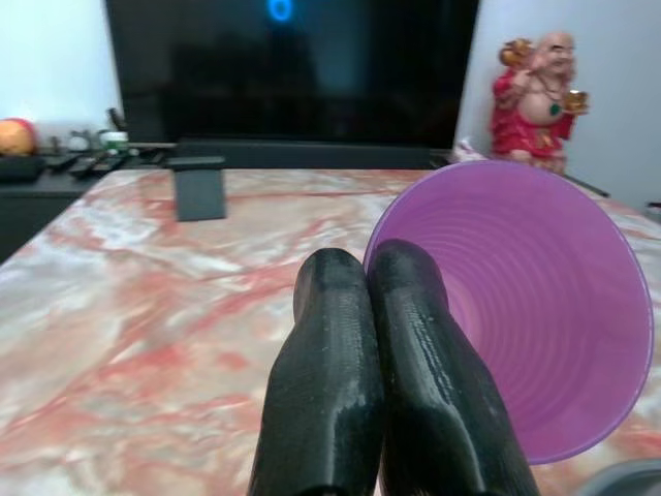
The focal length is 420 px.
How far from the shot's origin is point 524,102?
50.90 inches

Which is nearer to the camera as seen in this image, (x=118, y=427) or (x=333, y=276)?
(x=333, y=276)

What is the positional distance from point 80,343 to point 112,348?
0.029 meters

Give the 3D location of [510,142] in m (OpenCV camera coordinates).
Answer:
(0.550, -0.337, 1.311)

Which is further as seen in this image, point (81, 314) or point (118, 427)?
point (81, 314)

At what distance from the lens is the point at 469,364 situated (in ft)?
0.208

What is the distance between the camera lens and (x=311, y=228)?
54.5 centimetres

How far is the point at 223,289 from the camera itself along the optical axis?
0.408 meters

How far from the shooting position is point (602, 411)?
0.335ft

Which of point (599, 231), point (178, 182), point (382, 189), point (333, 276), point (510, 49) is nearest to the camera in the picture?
point (333, 276)

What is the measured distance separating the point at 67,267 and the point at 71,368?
0.169 m

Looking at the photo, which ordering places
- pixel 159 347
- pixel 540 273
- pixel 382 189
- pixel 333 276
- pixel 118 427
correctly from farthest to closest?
pixel 382 189 > pixel 159 347 > pixel 118 427 > pixel 540 273 > pixel 333 276

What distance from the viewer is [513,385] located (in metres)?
0.134

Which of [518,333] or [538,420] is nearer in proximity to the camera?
[538,420]

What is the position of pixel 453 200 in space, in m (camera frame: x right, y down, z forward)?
(0.037, -0.015, 0.130)

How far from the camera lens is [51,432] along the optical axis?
0.850ft

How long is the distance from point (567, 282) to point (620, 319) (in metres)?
0.020

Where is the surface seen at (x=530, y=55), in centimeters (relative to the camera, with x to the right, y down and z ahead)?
(59.3, -59.1, 126.7)

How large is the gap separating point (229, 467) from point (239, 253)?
270 millimetres

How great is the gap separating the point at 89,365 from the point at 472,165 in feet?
1.038

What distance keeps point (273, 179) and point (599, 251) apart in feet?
2.171

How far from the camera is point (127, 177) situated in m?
0.719

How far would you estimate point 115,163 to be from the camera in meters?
1.181
